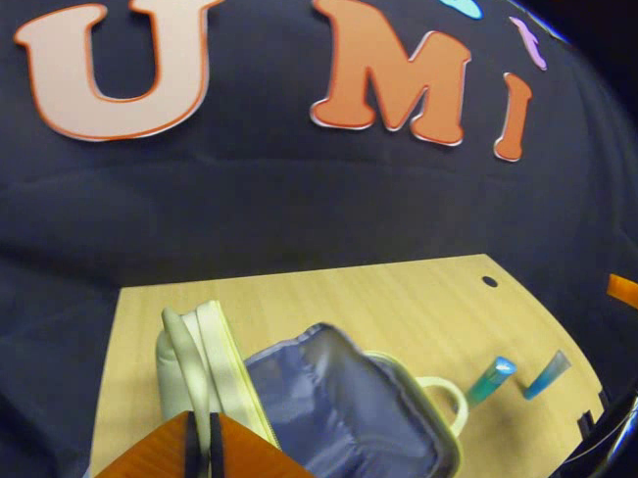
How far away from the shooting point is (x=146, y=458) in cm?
7.1

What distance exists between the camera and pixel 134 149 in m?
0.402

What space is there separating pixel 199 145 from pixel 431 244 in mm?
596

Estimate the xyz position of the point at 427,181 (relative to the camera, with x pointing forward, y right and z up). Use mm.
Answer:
(644, 243, 141)

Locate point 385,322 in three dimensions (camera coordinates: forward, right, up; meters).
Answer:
(0.583, 0.137, -0.173)

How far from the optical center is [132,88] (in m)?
0.351

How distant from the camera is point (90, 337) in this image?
0.516 metres

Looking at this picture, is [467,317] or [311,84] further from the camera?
[467,317]

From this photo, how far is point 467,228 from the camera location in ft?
2.579

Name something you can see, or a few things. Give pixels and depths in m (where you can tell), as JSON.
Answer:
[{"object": "blue tube", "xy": [548, 373]}, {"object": "blue-capped bottle", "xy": [489, 378]}, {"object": "wooden table", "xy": [360, 295], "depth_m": 0.650}, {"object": "cream suitcase", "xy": [189, 363]}]

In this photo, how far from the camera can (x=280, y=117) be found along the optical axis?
0.475 metres

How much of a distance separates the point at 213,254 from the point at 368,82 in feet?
1.519

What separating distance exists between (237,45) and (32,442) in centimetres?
111.9

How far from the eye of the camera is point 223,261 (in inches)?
22.79

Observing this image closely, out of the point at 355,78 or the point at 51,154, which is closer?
the point at 51,154

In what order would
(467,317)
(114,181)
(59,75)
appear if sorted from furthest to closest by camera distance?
(467,317), (114,181), (59,75)

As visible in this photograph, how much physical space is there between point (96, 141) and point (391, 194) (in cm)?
55.2

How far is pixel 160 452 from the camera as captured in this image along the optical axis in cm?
7.8
